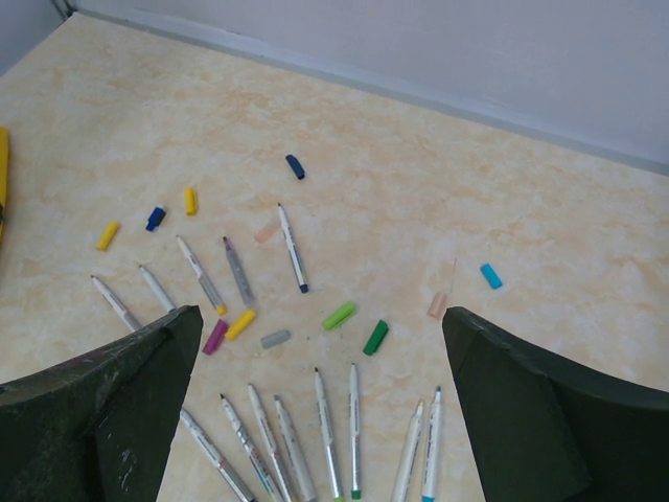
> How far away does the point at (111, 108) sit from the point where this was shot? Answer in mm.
Roughly 661 millimetres.
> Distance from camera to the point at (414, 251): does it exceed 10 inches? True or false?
true
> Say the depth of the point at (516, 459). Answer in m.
Roughly 0.093 metres.
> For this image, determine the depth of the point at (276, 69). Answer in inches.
It's 26.9 inches away.
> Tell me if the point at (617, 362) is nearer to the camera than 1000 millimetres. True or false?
true
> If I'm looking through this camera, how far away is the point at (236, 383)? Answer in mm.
Looks like 451 millimetres.
